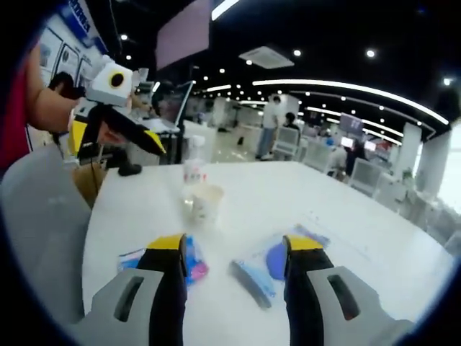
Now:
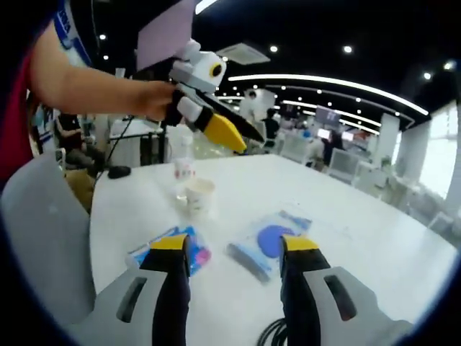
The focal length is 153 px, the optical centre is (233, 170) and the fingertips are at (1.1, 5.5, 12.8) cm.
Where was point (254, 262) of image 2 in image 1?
[258, 285]
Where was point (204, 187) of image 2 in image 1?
[211, 193]
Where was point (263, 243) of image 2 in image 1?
[272, 263]
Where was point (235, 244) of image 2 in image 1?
[239, 263]
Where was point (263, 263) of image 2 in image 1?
[268, 286]
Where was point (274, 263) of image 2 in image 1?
[280, 285]
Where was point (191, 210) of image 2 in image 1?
[196, 218]
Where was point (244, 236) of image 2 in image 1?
[250, 253]
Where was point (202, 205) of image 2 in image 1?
[207, 214]
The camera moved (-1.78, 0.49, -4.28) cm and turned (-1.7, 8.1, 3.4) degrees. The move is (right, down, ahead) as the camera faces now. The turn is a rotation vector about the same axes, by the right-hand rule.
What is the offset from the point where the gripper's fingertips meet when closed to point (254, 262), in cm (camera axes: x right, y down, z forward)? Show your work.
Match in image 1: (258, 285)
Lens distortion: too large to triangulate
Estimated depth ≈ 23.8 cm
Right of the camera ≈ 3.8 cm
Down from the camera ≈ 16.6 cm
Offset = (right, down, depth) - fingertips = (3.8, 16.6, 23.8) - (1.1, 5.5, 12.8) = (2.7, 11.1, 11.0) cm
Between the fingers? no
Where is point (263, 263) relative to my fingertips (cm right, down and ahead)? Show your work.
Match in image 1: (268, 286)
Lens distortion: too large to triangulate
Estimated depth ≈ 23.9 cm
Right of the camera ≈ 5.5 cm
Down from the camera ≈ 17.0 cm
Offset = (right, down, depth) - fingertips = (5.5, 17.0, 23.9) - (1.1, 5.5, 12.8) = (4.4, 11.5, 11.1) cm
Between the fingers? no
